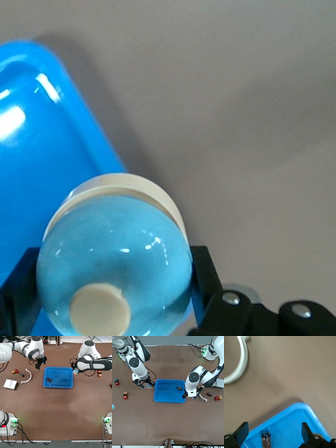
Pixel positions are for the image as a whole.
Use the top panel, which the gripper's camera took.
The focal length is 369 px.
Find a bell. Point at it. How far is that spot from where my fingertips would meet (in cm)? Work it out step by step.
Where the fingertips would meet: pixel (116, 262), depth ~ 16.4 cm
Bell: pixel (115, 274), depth ~ 12.0 cm
Ahead = object depth - fingertip depth = 12.0 - 16.4 = -4.4 cm
Right of the fingertips ~ 0.2 cm
Down from the fingertips ~ -1.2 cm
Straight-line distance = sqrt(ahead**2 + right**2 + down**2) = sqrt((-4.4)**2 + 0.2**2 + (-1.2)**2) = 4.6 cm
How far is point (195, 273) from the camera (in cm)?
13.3
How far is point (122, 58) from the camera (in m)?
0.293
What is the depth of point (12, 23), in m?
0.295
